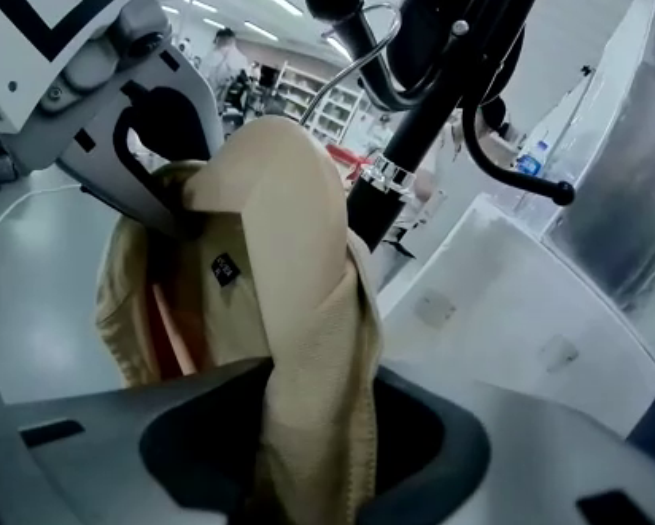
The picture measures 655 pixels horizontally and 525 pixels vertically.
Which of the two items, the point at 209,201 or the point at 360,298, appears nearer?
the point at 360,298

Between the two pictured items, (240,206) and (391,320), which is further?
(391,320)

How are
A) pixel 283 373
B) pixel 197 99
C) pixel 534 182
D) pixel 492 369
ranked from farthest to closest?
pixel 492 369 > pixel 534 182 > pixel 197 99 > pixel 283 373

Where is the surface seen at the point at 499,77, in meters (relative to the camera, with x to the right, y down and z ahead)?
(0.137, -0.140, 0.131)

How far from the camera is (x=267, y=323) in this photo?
0.309ft

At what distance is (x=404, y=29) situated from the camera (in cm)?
11.9

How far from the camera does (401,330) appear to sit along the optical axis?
423 mm

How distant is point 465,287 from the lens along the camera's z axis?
340 millimetres

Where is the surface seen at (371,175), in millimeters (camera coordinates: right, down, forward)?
(37, -72, 190)

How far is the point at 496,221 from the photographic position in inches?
11.83

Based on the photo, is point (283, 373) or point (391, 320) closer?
point (283, 373)

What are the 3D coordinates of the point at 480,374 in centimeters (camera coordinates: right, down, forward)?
(25.5, 19.2, 35.1)

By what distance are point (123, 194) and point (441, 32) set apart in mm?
224

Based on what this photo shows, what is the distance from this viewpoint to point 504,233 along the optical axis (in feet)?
0.972

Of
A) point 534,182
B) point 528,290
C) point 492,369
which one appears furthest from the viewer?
point 492,369

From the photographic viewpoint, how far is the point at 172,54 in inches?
3.65

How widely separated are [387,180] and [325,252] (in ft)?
0.393

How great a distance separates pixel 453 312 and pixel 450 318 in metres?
0.012

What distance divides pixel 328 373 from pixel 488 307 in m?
0.343

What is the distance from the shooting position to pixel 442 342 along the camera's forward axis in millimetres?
377

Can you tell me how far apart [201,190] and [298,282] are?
8.0cm

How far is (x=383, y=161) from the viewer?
18.5 centimetres
